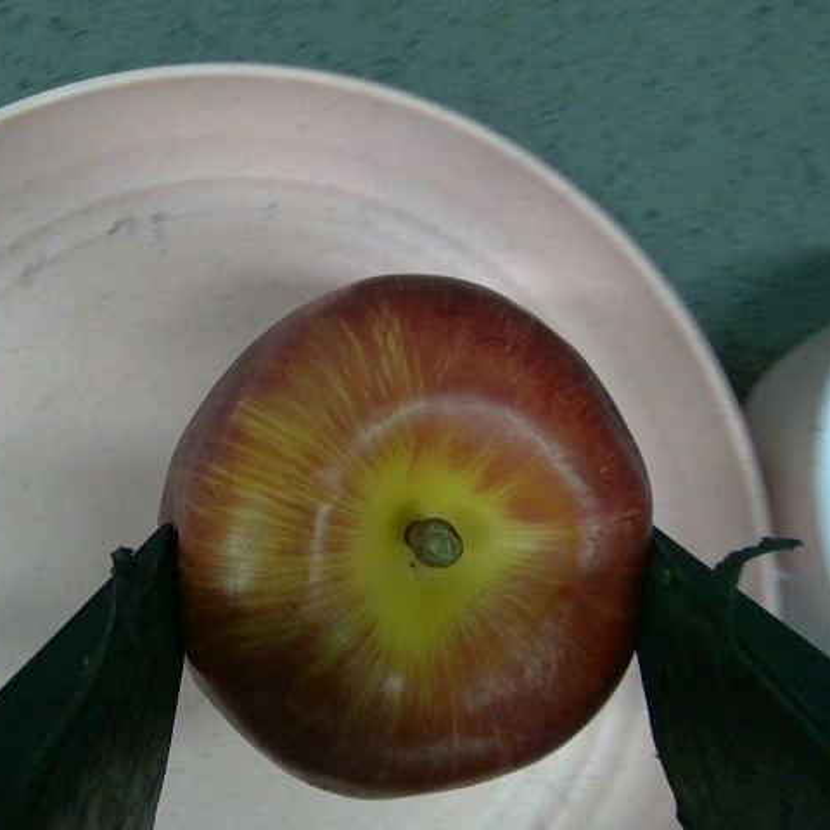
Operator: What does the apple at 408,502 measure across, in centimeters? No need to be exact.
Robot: 6 cm
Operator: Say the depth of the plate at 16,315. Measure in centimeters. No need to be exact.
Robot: 16 cm
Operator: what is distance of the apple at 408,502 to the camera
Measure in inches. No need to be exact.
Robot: 4 in
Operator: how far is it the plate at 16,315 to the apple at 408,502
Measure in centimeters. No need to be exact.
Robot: 11 cm
